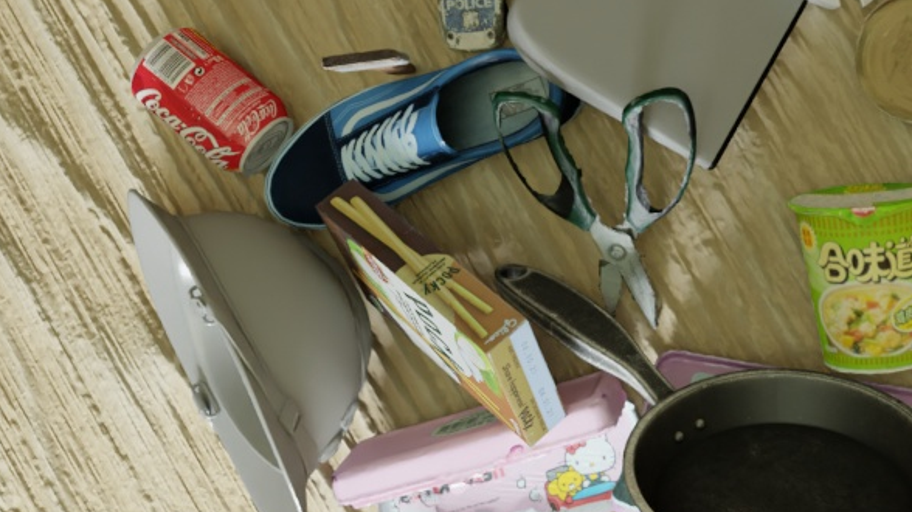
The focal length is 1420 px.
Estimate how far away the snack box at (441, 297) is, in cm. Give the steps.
Edge pixels: (323, 200), (563, 415)
Physical size across the view: about 20.7 cm
Size in the image = sqrt((563 - 323)^2 + (415 - 200)^2) = 322 px
Distance from the camera = focal length * physical size / size in the image = 1420 * 20.7 / 322 = 91.3 cm
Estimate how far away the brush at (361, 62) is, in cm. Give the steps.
Edge pixels: (319, 62), (415, 66)
Physical size across the view: about 6.2 cm
Size in the image = sqrt((415 - 319)^2 + (66 - 62)^2) = 96 px
Distance from the camera = focal length * physical size / size in the image = 1420 * 6.2 / 96 = 91.7 cm
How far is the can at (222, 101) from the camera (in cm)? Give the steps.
Edge pixels: (146, 49), (277, 154)
Physical size across the view: about 11.8 cm
Size in the image = sqrt((277 - 146)^2 + (154 - 49)^2) = 168 px
Distance from the camera = focal length * physical size / size in the image = 1420 * 11.8 / 168 = 99.7 cm
